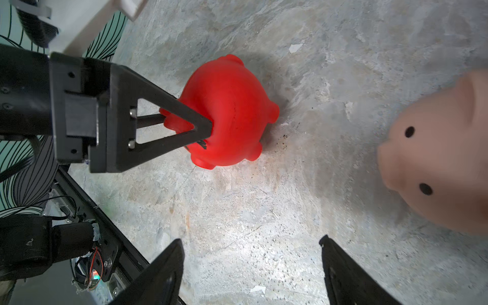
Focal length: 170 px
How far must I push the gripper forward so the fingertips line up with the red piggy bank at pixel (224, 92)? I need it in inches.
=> 4.5 in
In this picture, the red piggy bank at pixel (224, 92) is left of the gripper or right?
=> left
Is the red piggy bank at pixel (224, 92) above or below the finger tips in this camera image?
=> above
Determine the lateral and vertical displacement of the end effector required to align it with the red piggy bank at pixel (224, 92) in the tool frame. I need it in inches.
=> left 1.0 in; up 2.4 in
